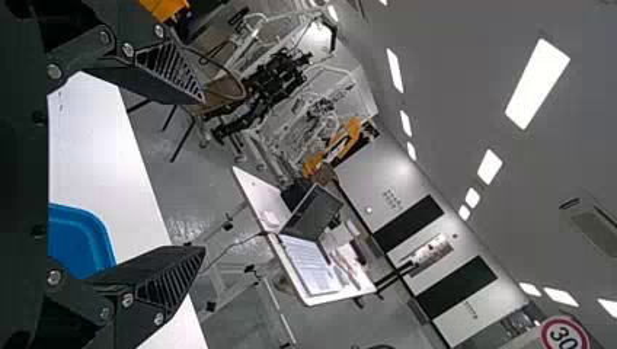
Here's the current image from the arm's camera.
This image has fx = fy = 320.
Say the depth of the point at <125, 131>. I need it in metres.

0.616 metres.

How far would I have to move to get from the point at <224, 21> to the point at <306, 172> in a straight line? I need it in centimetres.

312.3 centimetres.

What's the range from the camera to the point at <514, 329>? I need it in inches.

292.4 inches.

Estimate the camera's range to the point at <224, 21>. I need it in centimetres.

459.1 centimetres.

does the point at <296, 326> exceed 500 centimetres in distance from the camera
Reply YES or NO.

NO.

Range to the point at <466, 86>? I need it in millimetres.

3800 millimetres.

